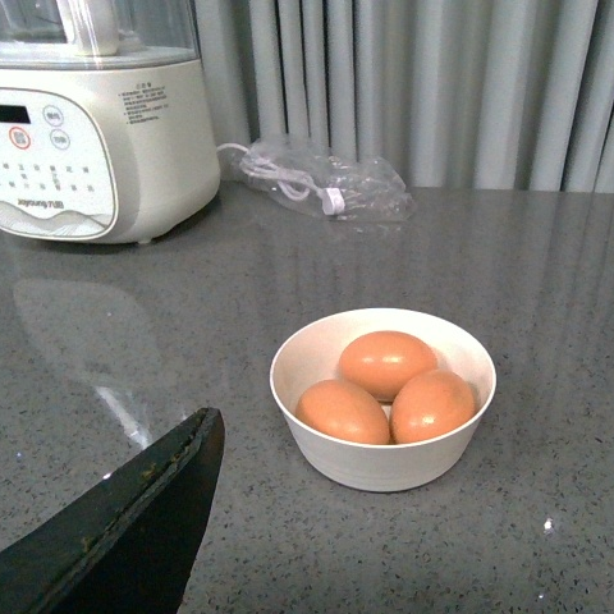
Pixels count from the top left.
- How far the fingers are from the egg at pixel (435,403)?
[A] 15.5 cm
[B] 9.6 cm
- A
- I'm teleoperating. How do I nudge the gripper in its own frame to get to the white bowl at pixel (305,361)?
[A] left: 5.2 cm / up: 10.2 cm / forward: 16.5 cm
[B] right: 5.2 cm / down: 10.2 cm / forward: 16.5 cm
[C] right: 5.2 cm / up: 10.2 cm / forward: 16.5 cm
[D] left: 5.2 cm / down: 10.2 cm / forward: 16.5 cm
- D
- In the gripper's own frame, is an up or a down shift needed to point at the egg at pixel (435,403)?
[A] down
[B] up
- A
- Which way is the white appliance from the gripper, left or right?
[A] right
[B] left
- B
